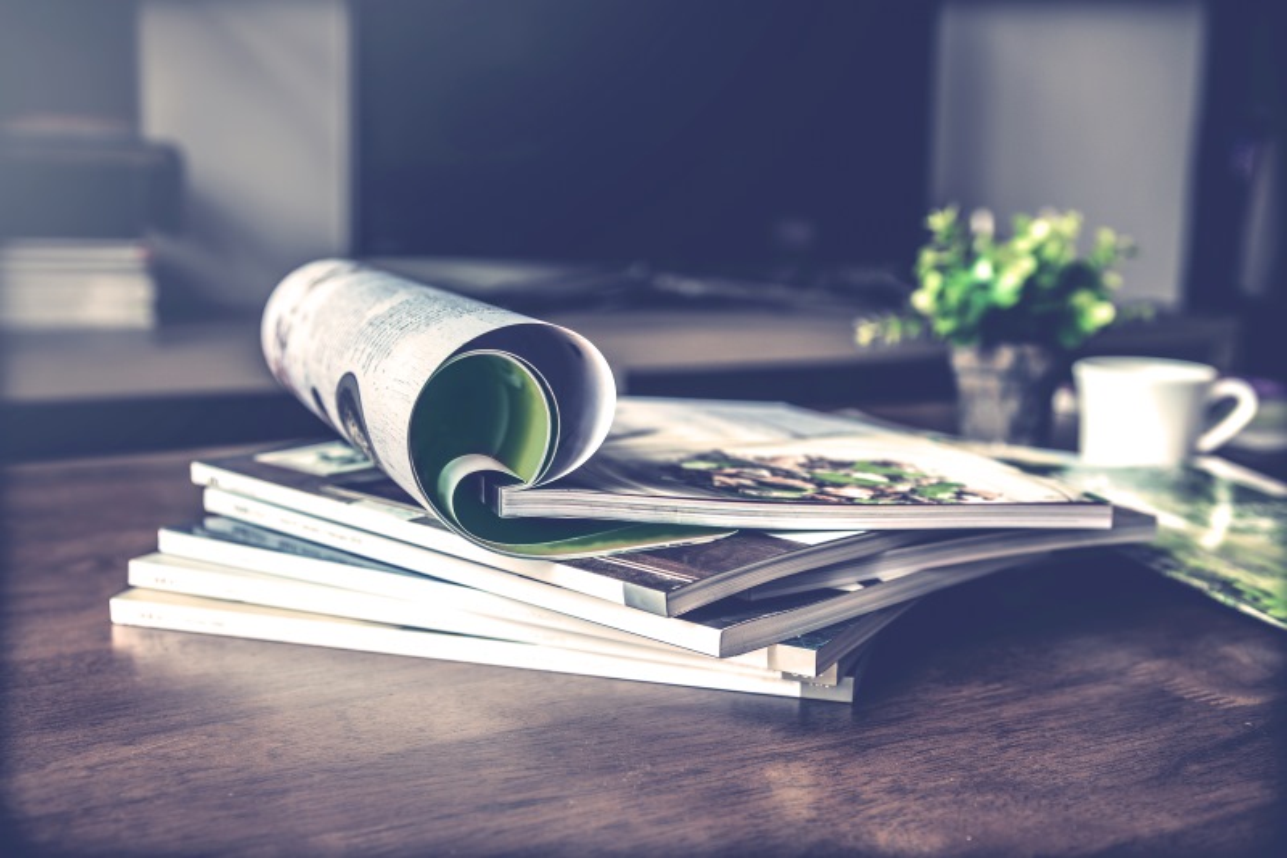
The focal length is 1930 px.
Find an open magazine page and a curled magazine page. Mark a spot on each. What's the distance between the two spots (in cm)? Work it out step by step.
Open magazine page: pixel (795, 477), depth: about 74.3 cm
Curled magazine page: pixel (451, 398), depth: about 77.0 cm
Difference in the image plane: about 13.8 cm
Depth difference = 77.0 - 74.3 = 2.7 cm
Straight-line distance = sqrt(difference in the image plane^2 + depth difference^2) = sqrt(13.8^2 + 2.7^2) = 14.1 cm
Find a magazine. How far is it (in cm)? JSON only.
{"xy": [559, 414], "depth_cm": 69.9}
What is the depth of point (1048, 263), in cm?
105.5
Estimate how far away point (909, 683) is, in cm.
68.5
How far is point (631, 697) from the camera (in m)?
0.670
